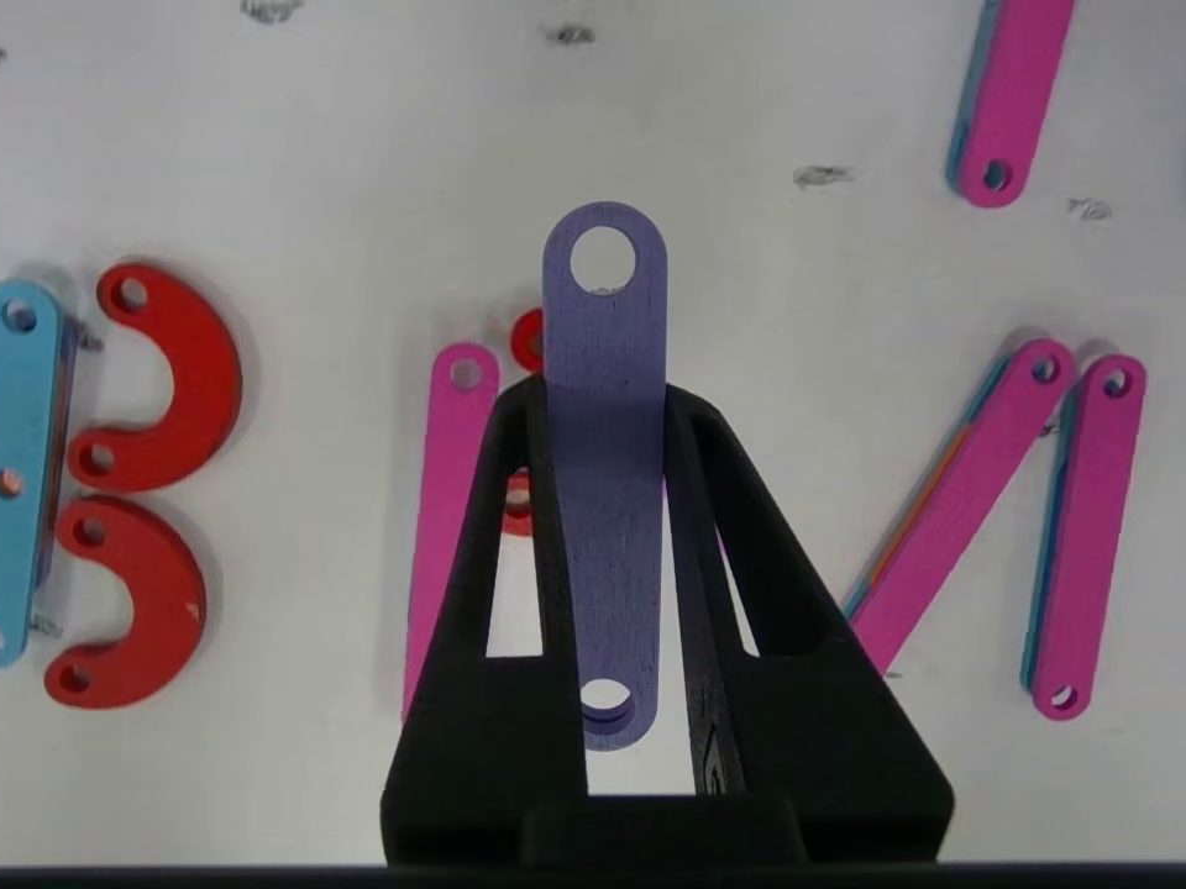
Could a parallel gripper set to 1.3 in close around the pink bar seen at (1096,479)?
Yes
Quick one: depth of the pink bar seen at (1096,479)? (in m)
About 0.259 m from the camera.
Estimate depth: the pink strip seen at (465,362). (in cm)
23.5 cm, roughly.
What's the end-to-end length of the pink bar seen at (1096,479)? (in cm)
I'd guess 12.8 cm.
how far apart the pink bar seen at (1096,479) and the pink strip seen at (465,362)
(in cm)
20.9 cm
